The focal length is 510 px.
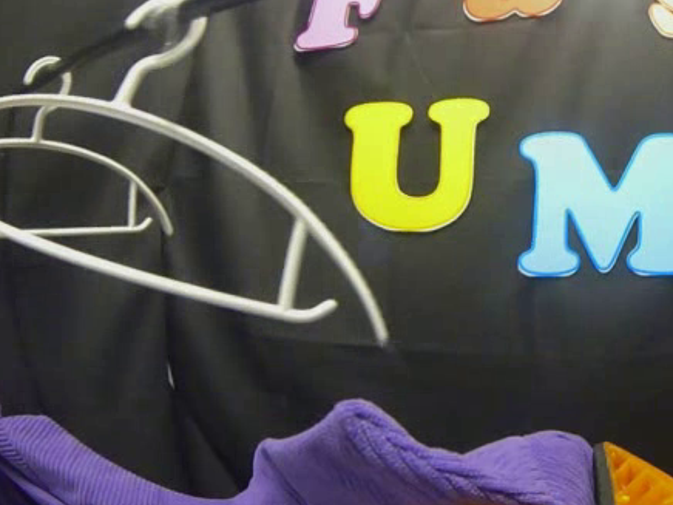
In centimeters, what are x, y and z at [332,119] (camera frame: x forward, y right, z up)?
(115.6, -2.5, 34.5)

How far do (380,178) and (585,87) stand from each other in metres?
0.501

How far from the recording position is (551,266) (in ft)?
3.018

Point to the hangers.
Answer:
(116, 201)

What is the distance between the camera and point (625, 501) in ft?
0.297

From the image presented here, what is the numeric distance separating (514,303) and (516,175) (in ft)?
0.988

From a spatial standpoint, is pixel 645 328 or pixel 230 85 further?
pixel 230 85

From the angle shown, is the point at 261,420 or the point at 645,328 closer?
the point at 645,328

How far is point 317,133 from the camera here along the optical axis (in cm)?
117.3

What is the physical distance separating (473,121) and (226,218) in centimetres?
66.9

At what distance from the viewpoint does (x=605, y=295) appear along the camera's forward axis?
2.848ft

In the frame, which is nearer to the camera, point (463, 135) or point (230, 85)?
point (463, 135)

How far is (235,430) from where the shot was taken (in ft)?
4.290

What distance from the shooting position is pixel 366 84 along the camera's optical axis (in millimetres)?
1119

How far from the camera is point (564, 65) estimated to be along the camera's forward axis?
2.968ft

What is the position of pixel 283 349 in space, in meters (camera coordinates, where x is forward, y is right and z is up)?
(1.199, -0.144, -0.258)

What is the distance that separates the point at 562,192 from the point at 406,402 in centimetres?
62.9

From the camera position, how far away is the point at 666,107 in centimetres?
79.4
